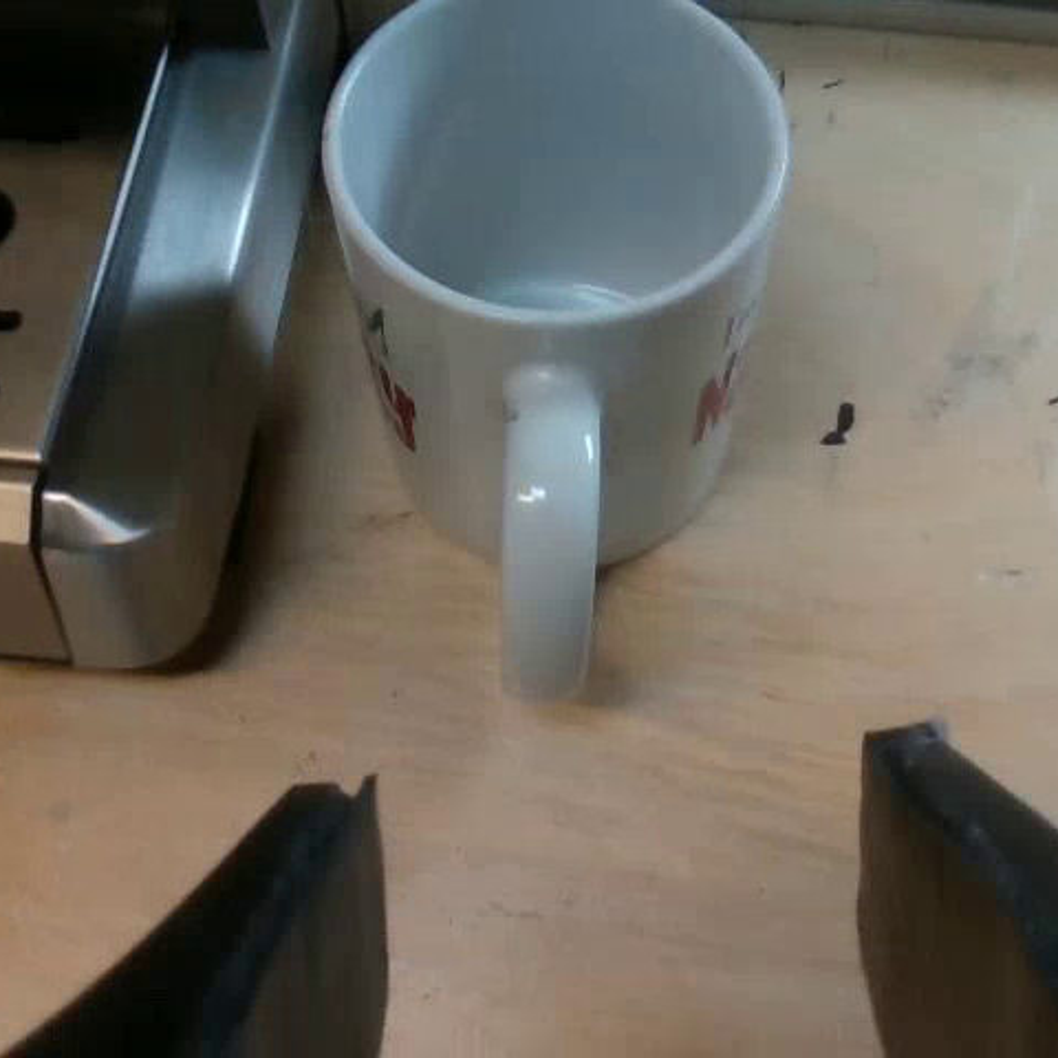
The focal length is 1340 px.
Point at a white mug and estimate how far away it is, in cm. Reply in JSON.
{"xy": [556, 221], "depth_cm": 30.4}
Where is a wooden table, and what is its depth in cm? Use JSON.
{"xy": [1041, 441], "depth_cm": 32.4}
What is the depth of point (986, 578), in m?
0.31
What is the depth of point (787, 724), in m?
0.29
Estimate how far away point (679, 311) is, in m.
0.23
